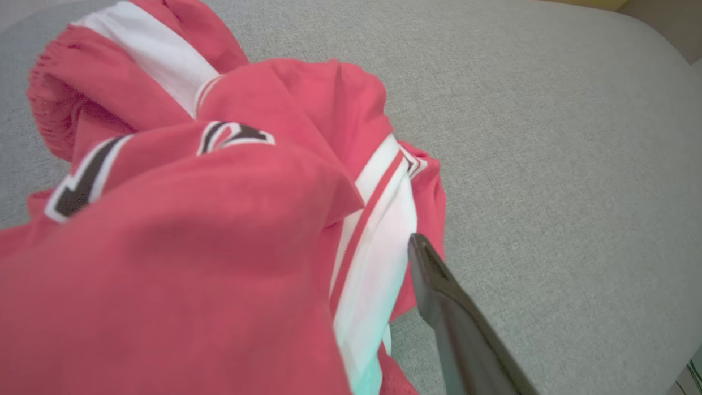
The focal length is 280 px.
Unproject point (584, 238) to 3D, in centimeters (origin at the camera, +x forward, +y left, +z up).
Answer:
(27.1, -22.5, -4.0)

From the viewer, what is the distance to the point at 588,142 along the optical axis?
0.334 m

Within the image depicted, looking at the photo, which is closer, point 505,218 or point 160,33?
point 160,33

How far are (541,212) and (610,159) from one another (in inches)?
6.36

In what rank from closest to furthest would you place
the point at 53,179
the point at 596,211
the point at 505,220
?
the point at 53,179 < the point at 505,220 < the point at 596,211

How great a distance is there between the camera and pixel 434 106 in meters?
0.278

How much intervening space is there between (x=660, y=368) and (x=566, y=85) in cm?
31.9

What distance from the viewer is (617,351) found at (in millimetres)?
238

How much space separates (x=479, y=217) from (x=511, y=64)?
22.2cm

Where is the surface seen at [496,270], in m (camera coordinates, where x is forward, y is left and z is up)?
(0.225, -0.115, -0.058)

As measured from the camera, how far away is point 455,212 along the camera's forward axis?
23.4 centimetres

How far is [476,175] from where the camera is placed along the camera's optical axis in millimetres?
258

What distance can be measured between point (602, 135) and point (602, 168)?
0.053 meters

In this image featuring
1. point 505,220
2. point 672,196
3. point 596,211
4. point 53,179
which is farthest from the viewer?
point 672,196

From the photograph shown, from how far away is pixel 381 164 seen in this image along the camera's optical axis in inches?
5.44

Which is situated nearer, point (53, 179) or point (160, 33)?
point (160, 33)

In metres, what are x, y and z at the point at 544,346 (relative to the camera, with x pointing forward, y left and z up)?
(0.214, -0.148, -0.114)

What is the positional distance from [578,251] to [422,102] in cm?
20.2

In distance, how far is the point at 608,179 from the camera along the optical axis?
32.1 cm

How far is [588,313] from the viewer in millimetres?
240

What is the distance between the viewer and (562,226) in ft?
0.880

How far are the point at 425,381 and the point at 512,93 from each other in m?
0.308

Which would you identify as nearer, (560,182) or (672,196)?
(560,182)
